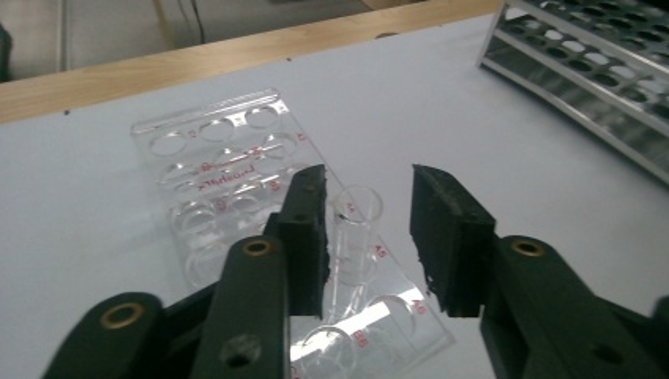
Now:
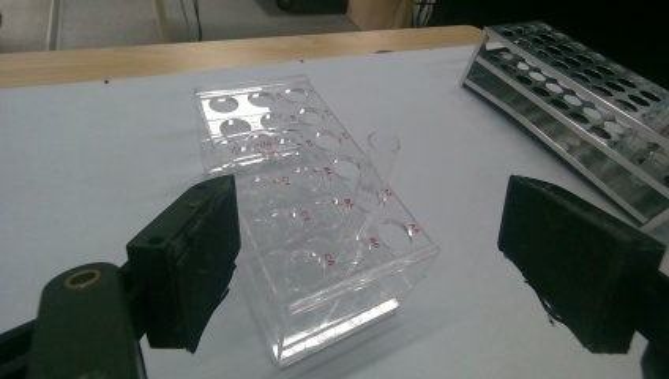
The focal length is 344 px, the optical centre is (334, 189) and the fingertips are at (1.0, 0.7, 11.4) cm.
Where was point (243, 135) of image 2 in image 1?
[196, 175]
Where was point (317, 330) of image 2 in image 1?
out of view
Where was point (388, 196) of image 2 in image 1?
[381, 255]
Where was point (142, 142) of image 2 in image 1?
[103, 182]
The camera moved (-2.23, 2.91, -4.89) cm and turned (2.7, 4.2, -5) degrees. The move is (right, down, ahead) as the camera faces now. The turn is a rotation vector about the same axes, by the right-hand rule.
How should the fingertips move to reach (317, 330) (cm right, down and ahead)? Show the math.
Same point in image 1: out of view, so can't triangulate
Depth by eye ≈ 16.7 cm
Right of the camera = (x - centre x) * depth / focal length = (317 - 334) * 16.7 / 344 = -0.8 cm
Down from the camera = (y - centre y) * depth / focal length = (330 - 189) * 16.7 / 344 = 6.8 cm
From the fingertips = (right, down, depth) - fingertips = (-0.8, 6.8, 16.7) - (1.0, 0.7, 11.4) = (-1.8, 6.1, 5.3) cm
Between the fingers? no
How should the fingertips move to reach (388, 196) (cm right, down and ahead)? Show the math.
Same point in image 1: (381, 255)
Lens distortion: small
Corrected for the turn = (381, 255) rotated by (-2.7, -4.2, 5) degrees = (349, 274)
Shift in y = 274 - 196 = 78 px
Pixels from centre = 274 - 189 = 85 px
Depth = (focal length * move down - pixels from centre * move ahead) / shift = (344 * 2.91 - 85 * (-4.89)) / 78 = (1001.04 - (-415.65)) / 78 = 1416.69 / 78 = 18.2 cm
Right of the camera = (x - centre x) * depth / focal length = (388 - 334) * 18.2 / 344 = 2.9 cm
Down from the camera = (y - centre y) * depth / focal length = (196 - 189) * 18.2 / 344 = 0.4 cm
From the fingertips = (right, down, depth) - fingertips = (2.9, 0.4, 18.2) - (1.0, 0.7, 11.4) = (1.9, -0.3, 6.8) cm
Between the fingers? no
